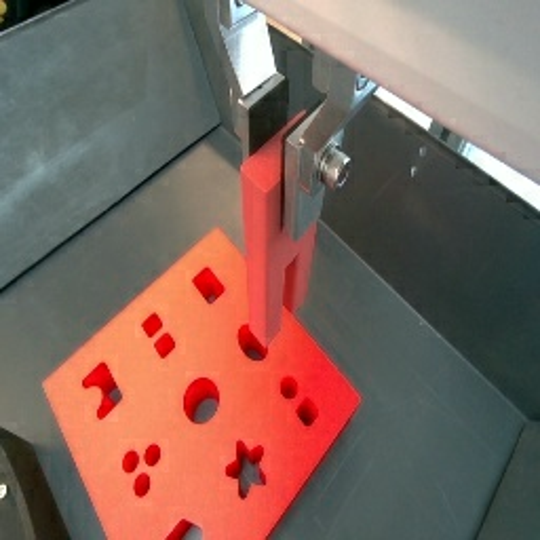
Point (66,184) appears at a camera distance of 46.3cm.
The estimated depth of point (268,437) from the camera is 30.9cm.
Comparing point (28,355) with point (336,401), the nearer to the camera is point (336,401).
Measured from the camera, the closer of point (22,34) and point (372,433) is point (372,433).
